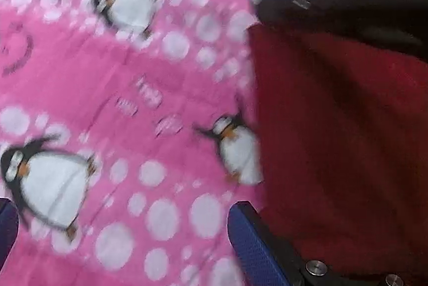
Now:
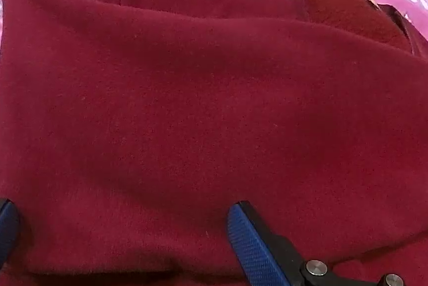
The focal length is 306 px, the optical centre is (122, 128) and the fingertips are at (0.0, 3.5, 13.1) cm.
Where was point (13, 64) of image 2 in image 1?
[279, 101]
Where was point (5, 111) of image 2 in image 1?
[274, 141]
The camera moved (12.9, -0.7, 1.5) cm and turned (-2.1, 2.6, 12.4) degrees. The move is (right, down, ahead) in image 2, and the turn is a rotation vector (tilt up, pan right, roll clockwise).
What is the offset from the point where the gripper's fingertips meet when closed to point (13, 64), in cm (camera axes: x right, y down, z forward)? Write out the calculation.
Same point in image 1: (279, 101)
Lens distortion: too large to triangulate
Depth ≈ 14.1 cm
Right of the camera ≈ -5.3 cm
Down from the camera ≈ -3.1 cm
Offset = (right, down, depth) - fingertips = (-5.3, -3.1, 14.1) - (0.0, 3.5, 13.1) = (-5.3, -6.6, 1.0) cm
Is that point where the fingertips would close? no
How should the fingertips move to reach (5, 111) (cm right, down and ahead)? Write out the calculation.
Same point in image 1: (274, 141)
Lens distortion: too large to triangulate
Depth ≈ 13.6 cm
Right of the camera ≈ -5.5 cm
Down from the camera ≈ -0.8 cm
Offset = (right, down, depth) - fingertips = (-5.5, -0.8, 13.6) - (0.0, 3.5, 13.1) = (-5.5, -4.3, 0.5) cm
Is that point where the fingertips would close? no
